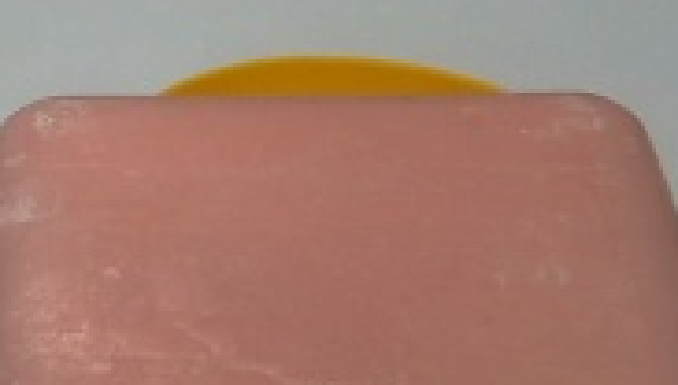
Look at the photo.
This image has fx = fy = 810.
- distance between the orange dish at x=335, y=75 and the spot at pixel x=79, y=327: 5.3 in.
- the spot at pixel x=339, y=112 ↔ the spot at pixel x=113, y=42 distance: 8.4 in.
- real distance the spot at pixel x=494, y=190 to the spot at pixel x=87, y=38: 9.1 in.
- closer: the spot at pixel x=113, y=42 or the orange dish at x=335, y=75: The orange dish at x=335, y=75.
